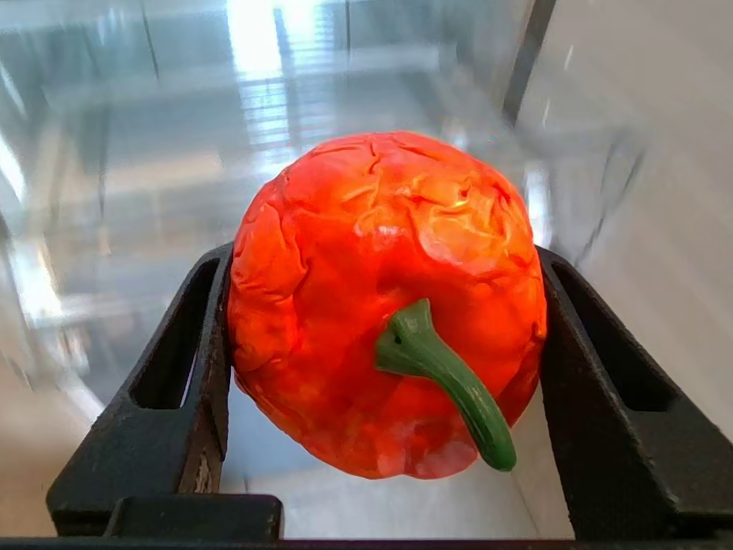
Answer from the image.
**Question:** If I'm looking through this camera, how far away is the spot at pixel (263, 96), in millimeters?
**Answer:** Approx. 563 millimeters.

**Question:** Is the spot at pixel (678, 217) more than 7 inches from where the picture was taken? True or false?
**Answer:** True.

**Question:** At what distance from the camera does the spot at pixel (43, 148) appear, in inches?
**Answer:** Approx. 19.0 inches.

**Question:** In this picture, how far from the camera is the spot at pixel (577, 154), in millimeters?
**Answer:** Approx. 436 millimeters.

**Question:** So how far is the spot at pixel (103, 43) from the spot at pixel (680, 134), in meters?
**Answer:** Approx. 0.480 meters.

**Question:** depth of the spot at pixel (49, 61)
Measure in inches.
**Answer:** Approx. 17.4 inches.

